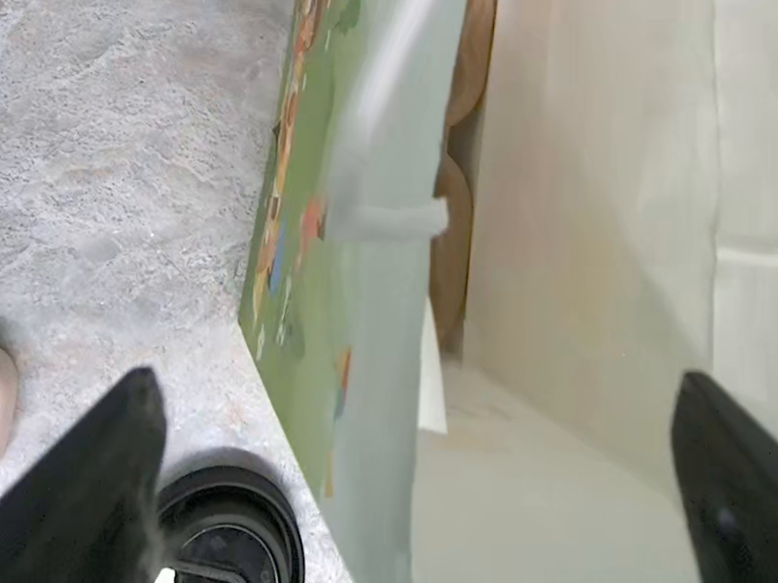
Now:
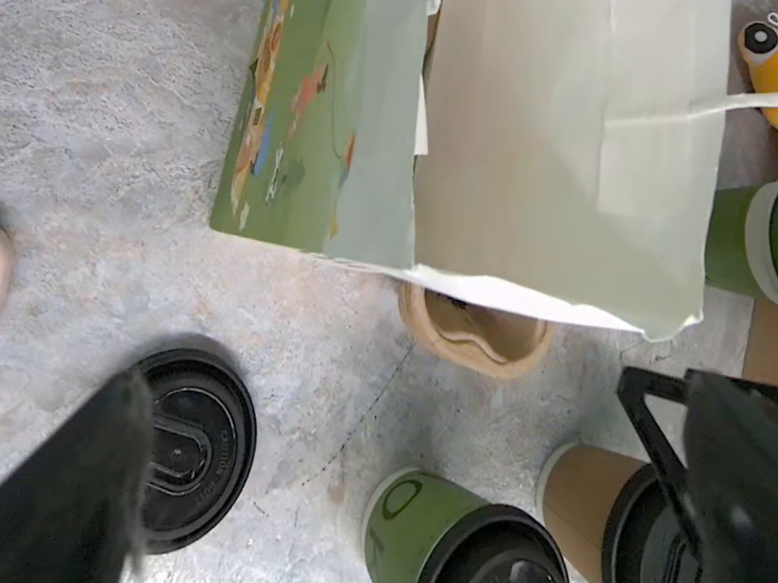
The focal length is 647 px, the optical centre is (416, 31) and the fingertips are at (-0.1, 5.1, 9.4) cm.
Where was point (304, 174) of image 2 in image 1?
[305, 348]
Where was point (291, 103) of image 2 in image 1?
[298, 219]
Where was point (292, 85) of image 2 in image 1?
[300, 194]
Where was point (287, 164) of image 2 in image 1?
[292, 312]
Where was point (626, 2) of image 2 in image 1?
[740, 73]
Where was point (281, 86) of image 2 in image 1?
[293, 185]
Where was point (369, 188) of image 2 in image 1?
[361, 456]
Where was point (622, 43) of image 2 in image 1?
[736, 133]
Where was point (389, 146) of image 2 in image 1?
[383, 403]
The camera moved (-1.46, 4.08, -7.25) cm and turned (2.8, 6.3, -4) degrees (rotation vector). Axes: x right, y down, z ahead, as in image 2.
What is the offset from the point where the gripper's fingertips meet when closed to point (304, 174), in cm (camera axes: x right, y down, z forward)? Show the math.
Same point in image 1: (305, 348)
Lens distortion: small
Without the rotation = (305, 348) rotated by (-2.8, -6.3, 4) degrees = (202, 386)
Shift in y = 386 − 174 = 212 px
Pixels from centre = 386 − 31 = 355 px
Depth = (focal length × move down − pixels from centre × move ahead) ÷ shift = (647 × 4.08 − 355 × (-7.25)) ÷ 212 = (2639.76 − (-2573.75)) ÷ 212 = 5213.51 ÷ 212 = 24.6 cm
Right of the camera ≈ -4.3 cm
Down from the camera ≈ 5.1 cm
Offset = (right, down, depth) − fingertips = (-4.3, 5.1, 24.6) − (-0.1, 5.1, 9.4) = (-4.2, 0.0, 15.2) cm
Would the fingertips close on that exact spot? no
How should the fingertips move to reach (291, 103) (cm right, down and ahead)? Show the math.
Same point in image 1: (298, 219)
Lens distortion: small
Without the rotation = (298, 219) rotated by (-2.8, -6.3, 4) degrees = (206, 248)
Shift in y = 248 − 103 = 145 px
Pixels from centre = 248 − 31 = 217 px
Depth = (focal length × move down − pixels from centre × move ahead) ÷ shift = (647 × 4.08 − 217 × (-7.25)) ÷ 145 = (2639.76 − (-1573.25)) ÷ 145 = 4213.01 ÷ 145 = 29.1 cm
Right of the camera ≈ -5.6 cm
Down from the camera ≈ 3.0 cm
Offset = (right, down, depth) − fingertips = (-5.6, 3.0, 29.1) − (-0.1, 5.1, 9.4) = (-5.5, -2.1, 19.7) cm
Would the fingertips close on that exact spot? no
